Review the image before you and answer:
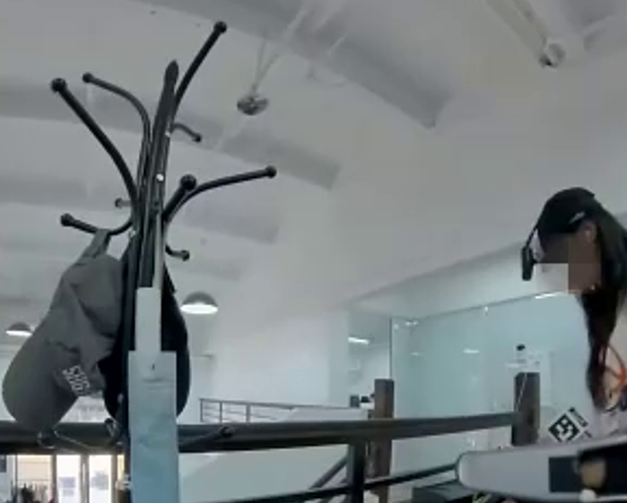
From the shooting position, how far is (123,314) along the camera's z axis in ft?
1.303

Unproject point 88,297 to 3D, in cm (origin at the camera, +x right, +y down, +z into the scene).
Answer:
(-29.7, 4.3, 37.8)

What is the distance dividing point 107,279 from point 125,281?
0.026m

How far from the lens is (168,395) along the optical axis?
1.142 ft

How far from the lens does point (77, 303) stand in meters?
0.365

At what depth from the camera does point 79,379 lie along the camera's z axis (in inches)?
13.58

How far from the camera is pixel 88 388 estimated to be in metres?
0.353

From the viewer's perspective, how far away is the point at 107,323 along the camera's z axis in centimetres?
37.8

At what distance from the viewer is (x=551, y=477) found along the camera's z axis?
0.132 meters

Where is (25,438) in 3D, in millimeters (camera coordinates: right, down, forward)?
(-666, 383, 490)

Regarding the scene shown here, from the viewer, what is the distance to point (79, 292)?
14.73 inches

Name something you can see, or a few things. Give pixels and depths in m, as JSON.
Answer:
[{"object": "grey cap", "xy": [62, 360], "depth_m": 0.334}, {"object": "black coat stand", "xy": [142, 247], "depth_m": 0.458}, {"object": "pale blue folded umbrella", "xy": [149, 440], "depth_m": 0.308}]
